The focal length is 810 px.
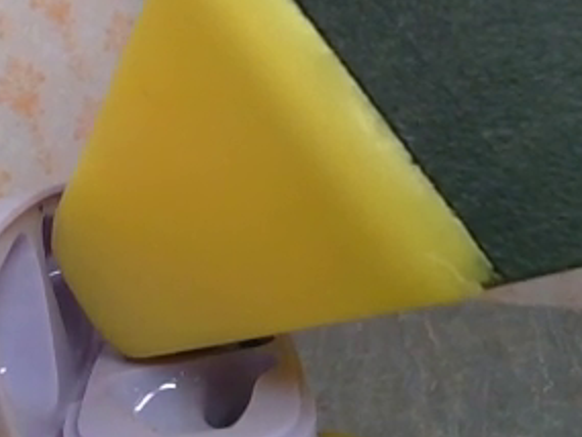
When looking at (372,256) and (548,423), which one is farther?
(548,423)

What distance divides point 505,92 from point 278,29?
1.6 cm

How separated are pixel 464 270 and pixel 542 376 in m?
0.608

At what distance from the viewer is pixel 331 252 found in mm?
61

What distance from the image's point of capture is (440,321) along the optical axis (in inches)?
28.49

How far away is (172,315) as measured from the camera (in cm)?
7.2

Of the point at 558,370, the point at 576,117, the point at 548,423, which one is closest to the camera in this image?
the point at 576,117

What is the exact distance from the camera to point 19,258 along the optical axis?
71 mm

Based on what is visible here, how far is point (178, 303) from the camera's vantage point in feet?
0.234

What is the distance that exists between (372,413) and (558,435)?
0.434ft

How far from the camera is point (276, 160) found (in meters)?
0.061

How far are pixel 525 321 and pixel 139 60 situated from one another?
26.47 inches

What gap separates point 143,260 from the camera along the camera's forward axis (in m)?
0.072

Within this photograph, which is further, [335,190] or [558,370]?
[558,370]

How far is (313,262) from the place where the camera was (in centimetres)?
6.2

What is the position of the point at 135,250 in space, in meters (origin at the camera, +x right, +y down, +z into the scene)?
(-0.014, 0.003, 0.072)

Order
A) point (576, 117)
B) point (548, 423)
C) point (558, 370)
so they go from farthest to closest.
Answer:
point (558, 370) → point (548, 423) → point (576, 117)

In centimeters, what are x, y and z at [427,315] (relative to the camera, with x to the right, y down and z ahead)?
(12.0, 8.5, 73.8)

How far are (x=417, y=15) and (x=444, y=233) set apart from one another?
0.60 inches

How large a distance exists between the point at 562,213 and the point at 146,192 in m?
0.033

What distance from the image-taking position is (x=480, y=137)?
0.056m

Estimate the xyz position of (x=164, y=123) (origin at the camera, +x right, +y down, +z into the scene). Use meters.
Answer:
(-0.010, -0.008, 0.065)
